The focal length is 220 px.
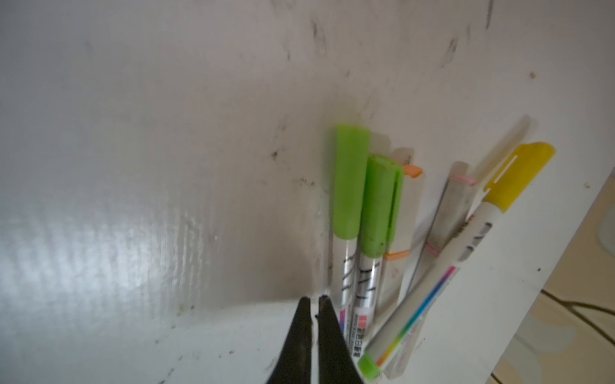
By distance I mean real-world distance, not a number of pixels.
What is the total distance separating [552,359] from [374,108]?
39.3 cm

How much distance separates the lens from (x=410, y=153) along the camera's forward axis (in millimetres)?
96

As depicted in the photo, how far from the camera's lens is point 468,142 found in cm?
10.7

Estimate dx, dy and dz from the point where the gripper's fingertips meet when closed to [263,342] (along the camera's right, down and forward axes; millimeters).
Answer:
(-23, 18, 6)

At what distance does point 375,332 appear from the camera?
122 mm

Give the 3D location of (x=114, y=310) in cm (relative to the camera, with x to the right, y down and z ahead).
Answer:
(-6.5, 3.8, 7.0)

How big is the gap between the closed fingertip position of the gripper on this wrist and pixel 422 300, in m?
0.058

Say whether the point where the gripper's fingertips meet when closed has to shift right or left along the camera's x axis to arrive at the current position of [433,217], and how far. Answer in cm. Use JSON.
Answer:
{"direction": "right", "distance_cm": 6.4}

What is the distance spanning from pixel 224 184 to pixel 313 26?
5.3 cm

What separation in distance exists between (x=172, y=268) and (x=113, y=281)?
16 mm

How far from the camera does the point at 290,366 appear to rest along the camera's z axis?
6.0 centimetres

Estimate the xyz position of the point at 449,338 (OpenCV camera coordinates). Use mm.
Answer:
(109, 116, 175)

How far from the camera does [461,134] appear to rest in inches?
4.07

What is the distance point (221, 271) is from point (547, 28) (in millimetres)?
178

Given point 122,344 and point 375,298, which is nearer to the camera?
point 122,344

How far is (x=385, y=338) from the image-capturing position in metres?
0.111

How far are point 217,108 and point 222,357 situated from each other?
9.7 cm

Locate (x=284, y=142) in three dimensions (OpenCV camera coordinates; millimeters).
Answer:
(-10, -14, 73)

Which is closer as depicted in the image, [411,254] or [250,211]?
[250,211]

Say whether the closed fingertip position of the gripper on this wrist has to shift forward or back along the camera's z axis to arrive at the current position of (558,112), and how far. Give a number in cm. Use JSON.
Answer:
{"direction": "forward", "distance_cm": 3.3}

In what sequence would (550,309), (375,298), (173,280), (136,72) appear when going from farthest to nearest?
1. (550,309)
2. (375,298)
3. (173,280)
4. (136,72)

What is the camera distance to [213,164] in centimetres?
6.7

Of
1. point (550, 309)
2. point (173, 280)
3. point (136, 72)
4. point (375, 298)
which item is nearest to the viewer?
point (136, 72)

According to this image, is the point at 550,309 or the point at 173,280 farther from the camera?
the point at 550,309

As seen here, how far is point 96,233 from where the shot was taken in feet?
0.200

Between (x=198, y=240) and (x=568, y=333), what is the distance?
0.409 meters

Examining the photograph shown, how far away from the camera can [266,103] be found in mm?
67
